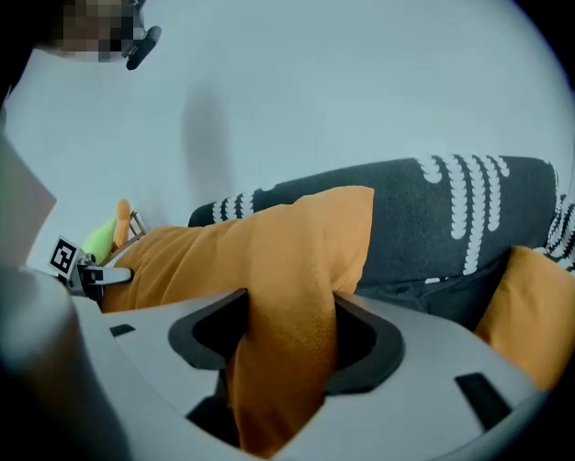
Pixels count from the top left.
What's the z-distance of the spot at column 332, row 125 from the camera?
It's roughly 25.5 centimeters from the lens.
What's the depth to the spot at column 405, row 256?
25.3 centimeters.
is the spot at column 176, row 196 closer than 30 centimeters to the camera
No
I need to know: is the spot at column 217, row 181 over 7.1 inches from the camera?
Yes
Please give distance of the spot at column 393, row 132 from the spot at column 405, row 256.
I'd say 27.2 centimeters.
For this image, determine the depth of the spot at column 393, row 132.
The depth is 22.0 centimeters.
